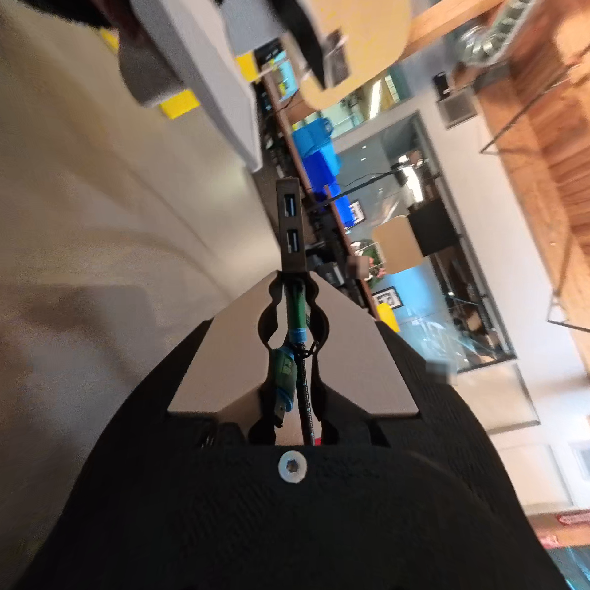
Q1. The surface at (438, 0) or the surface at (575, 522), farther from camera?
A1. the surface at (438, 0)

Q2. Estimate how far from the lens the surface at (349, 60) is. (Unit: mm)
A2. about 457 mm

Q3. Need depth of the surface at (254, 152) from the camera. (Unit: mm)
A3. about 109 mm

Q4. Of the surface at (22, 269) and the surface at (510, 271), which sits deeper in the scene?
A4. the surface at (510, 271)

